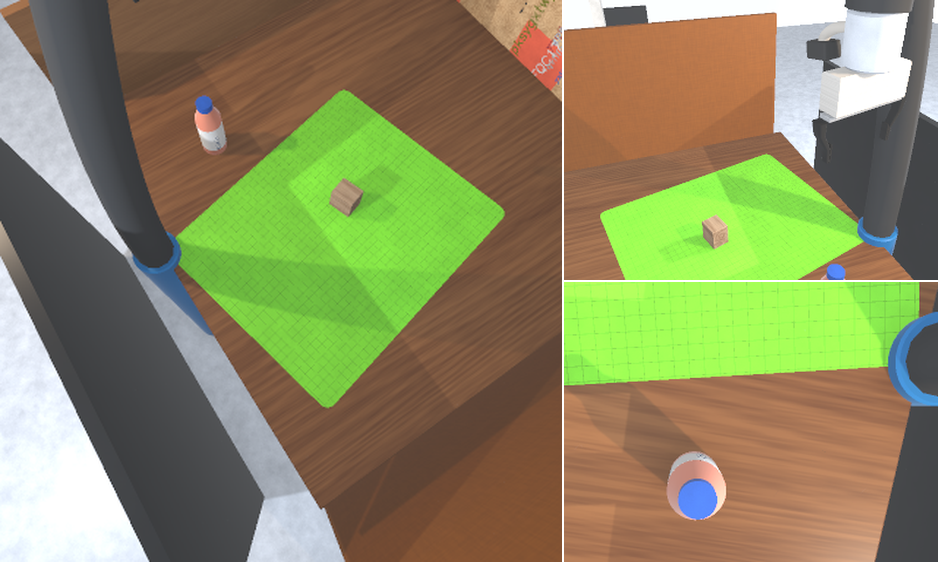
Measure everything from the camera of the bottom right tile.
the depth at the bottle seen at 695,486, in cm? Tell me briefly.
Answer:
The estimated depth of the bottle seen at 695,486 from the camera is 34.5 cm.
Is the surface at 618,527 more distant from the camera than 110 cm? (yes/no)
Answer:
No
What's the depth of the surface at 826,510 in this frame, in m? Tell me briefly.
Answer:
In this image, the depth of the surface at 826,510 is roughly 0.494 m.
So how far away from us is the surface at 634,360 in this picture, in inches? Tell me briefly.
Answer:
The surface at 634,360 is at a depth of 18.1 in.
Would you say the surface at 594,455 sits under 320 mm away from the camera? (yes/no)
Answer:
No
